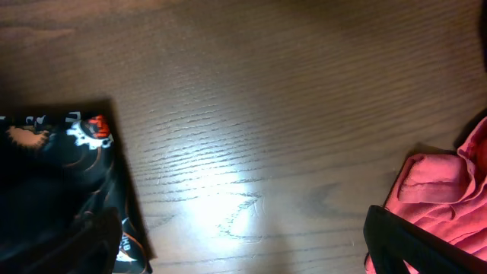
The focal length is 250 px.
lateral offset of the coral-red garment at pixel x=437, y=198 from the gripper fingers, in m? Return JSON. Positive means right.
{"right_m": 0.177}
Would the coral-red garment at pixel x=437, y=198 remain out ahead of the end effector after it moves 0.053 meters forward? Return JSON.
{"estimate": true}
